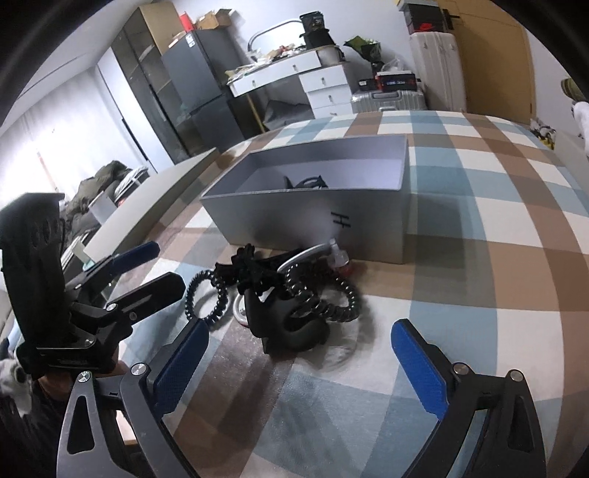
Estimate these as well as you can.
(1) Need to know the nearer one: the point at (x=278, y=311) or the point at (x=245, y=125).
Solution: The point at (x=278, y=311)
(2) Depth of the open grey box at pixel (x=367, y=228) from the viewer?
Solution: 14.7 centimeters
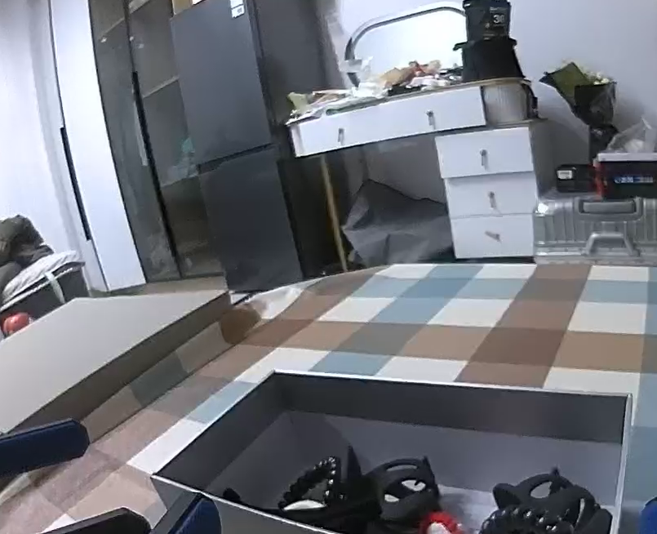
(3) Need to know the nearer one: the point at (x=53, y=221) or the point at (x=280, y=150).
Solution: The point at (x=280, y=150)
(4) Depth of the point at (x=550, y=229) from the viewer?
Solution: 139.0 centimeters
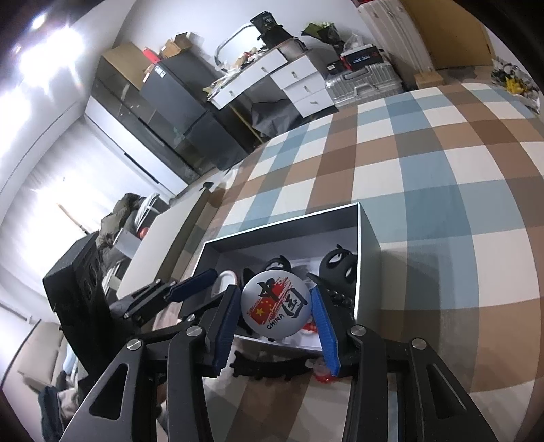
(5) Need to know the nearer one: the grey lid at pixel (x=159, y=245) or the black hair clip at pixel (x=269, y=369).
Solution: The black hair clip
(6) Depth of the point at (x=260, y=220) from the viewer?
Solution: 32.9 centimeters
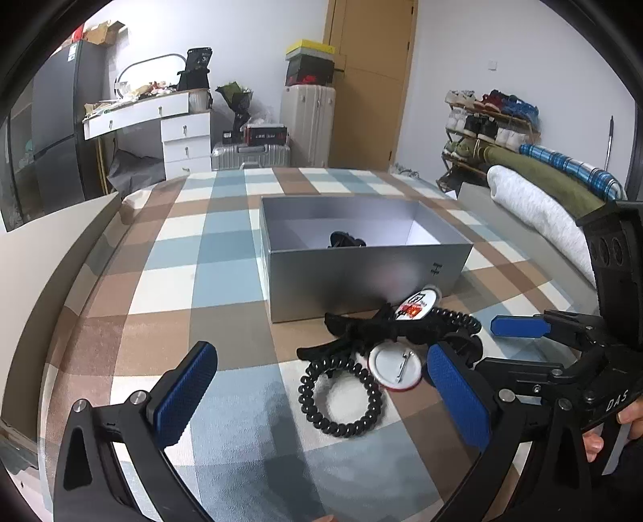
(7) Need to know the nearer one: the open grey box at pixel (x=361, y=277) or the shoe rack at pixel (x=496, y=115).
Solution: The open grey box
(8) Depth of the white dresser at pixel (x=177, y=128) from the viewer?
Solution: 118.4 centimeters
